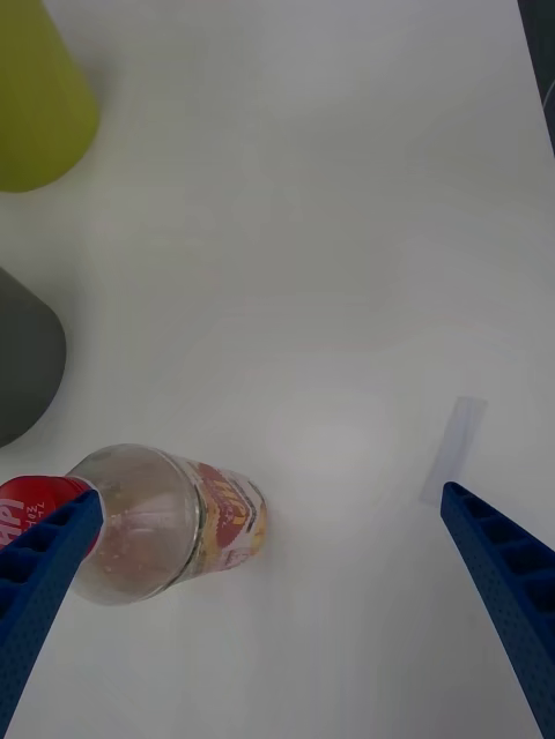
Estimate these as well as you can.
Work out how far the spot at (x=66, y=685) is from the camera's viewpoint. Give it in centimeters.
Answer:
32.7
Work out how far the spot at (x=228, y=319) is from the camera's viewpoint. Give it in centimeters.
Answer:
37.7
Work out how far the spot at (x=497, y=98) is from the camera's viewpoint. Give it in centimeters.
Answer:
37.3
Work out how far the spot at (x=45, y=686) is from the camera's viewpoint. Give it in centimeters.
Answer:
33.0
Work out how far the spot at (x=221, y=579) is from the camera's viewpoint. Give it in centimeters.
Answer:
32.1
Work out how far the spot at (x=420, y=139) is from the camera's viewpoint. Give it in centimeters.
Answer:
38.0
